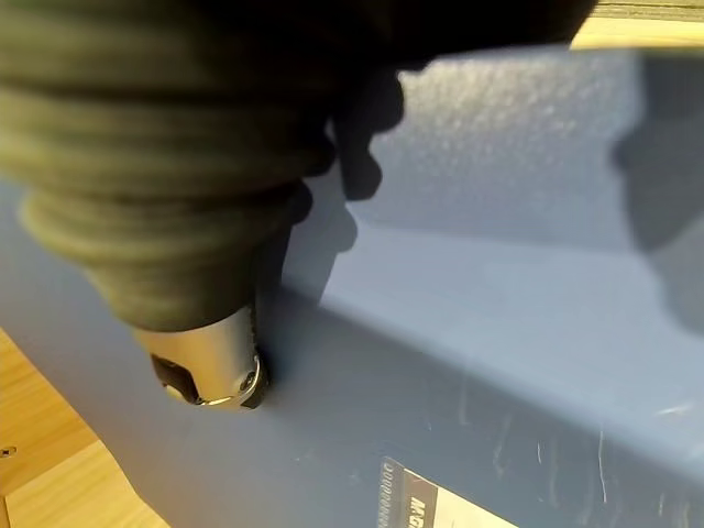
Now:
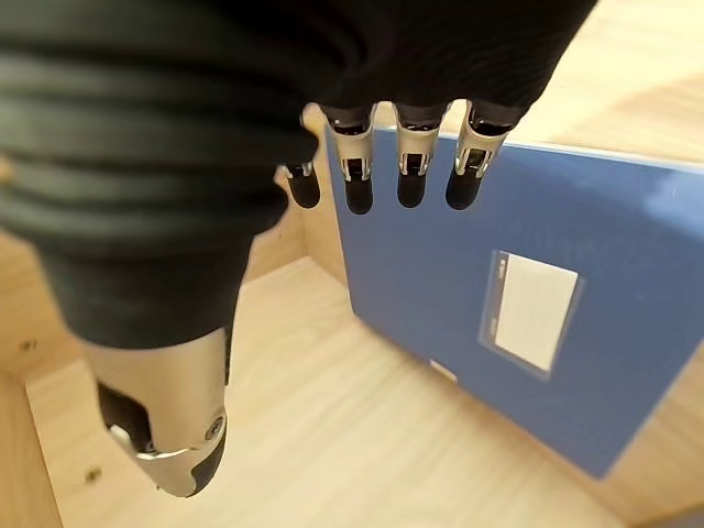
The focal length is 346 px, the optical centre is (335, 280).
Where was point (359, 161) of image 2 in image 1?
moved
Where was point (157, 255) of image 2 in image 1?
on the gripper
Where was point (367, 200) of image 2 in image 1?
moved
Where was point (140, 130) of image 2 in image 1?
on the gripper
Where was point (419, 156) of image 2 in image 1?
moved
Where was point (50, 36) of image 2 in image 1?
on the gripper
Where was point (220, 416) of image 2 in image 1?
on the gripper
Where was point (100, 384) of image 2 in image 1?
on the gripper
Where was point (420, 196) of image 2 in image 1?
moved
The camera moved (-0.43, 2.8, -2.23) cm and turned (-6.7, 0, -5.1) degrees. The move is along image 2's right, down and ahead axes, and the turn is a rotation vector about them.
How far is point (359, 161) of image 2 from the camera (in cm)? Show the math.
Same point in image 1: it moved, so can't triangulate
Depth by eye: about 15.2 cm
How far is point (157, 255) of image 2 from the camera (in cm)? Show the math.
Same point in image 1: it moves with the camera, so can't triangulate
Depth by eye: about 4.9 cm
